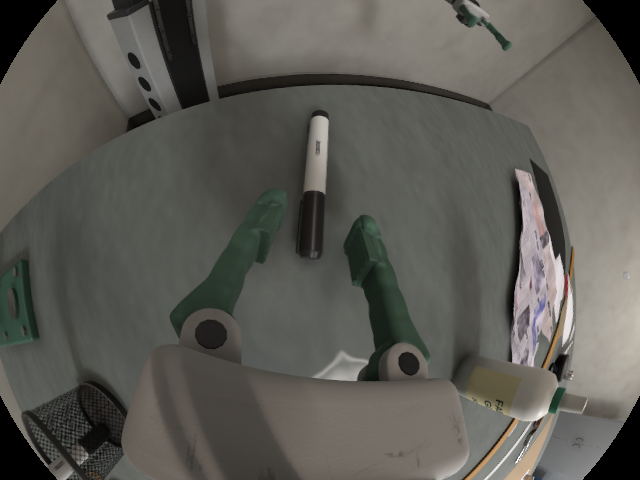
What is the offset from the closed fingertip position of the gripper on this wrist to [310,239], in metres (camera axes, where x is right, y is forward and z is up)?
(-0.005, 0.013, -0.011)

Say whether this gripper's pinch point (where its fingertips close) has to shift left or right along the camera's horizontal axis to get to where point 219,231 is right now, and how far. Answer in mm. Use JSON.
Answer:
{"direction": "left", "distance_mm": 75}

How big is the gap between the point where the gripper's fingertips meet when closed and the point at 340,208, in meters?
0.048

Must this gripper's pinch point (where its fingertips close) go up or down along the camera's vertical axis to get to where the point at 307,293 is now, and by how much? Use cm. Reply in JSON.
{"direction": "down", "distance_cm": 5.1}

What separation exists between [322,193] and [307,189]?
0.038ft

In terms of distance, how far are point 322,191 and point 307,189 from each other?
0.037 feet

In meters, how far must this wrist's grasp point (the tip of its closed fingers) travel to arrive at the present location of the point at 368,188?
0.078

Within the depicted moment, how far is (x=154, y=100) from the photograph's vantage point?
35.5cm

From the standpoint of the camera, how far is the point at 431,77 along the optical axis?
131.2 cm

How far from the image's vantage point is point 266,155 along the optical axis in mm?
171

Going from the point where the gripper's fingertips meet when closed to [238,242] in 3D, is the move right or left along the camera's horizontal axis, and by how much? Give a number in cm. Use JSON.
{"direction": "left", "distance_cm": 3.3}

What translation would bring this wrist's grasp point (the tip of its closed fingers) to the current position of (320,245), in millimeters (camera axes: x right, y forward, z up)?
(2, 15, -15)

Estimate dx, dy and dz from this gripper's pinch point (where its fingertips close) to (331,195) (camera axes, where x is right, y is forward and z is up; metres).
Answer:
(0.011, 0.042, 0.026)

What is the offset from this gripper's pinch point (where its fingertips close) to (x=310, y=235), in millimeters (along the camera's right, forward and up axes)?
(-5, 13, -8)

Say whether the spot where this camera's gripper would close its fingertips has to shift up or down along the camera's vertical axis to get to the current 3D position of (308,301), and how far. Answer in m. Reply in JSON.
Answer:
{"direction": "down", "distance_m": 0.057}

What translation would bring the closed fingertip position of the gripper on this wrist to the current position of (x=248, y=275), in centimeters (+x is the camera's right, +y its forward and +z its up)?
(-5.1, 1.5, -3.7)

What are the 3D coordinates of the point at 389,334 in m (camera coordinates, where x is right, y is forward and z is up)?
(0.028, 0.077, -0.038)

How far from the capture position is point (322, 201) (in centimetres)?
15.7

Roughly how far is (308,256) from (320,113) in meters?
0.130

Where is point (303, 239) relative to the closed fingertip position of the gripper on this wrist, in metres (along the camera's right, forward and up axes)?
(-0.010, 0.014, -0.011)
